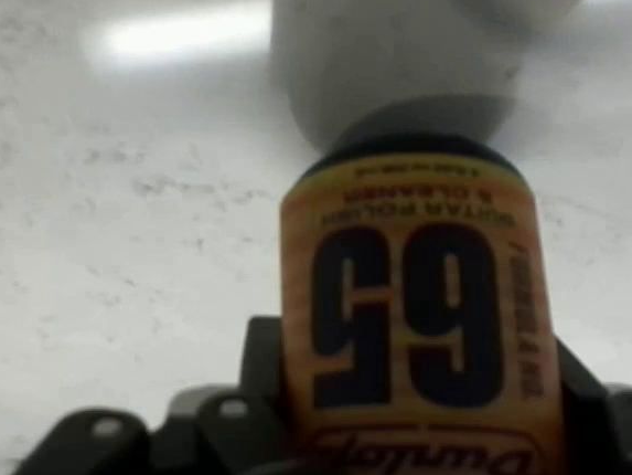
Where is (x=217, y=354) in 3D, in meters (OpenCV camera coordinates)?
(-0.031, 0.037, 0.253)

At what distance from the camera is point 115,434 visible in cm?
11.2

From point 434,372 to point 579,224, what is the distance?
0.260ft

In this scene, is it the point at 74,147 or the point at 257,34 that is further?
the point at 74,147

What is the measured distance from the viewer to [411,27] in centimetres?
14.3

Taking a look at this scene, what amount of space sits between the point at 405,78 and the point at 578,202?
5.5cm

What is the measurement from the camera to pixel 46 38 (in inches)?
5.70

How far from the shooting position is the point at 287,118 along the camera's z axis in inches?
6.38

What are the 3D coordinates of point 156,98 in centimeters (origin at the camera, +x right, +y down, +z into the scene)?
(-3.1, -2.7, 15.7)

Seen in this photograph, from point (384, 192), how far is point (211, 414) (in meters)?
0.049

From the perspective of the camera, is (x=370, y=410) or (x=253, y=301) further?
(x=253, y=301)

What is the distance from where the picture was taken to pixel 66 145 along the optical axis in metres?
0.170

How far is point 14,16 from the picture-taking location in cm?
14.1

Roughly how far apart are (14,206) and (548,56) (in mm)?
122

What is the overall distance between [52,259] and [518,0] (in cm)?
13.1

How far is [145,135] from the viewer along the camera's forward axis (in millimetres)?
167

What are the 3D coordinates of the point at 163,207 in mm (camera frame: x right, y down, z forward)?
(-36, -7, 187)

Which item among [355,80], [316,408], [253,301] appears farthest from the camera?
[253,301]

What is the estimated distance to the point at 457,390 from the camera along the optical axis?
0.412 feet

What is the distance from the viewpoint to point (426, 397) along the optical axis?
4.92 inches

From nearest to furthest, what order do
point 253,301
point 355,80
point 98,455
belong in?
point 98,455 < point 355,80 < point 253,301

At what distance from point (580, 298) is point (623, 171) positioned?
2.08 inches
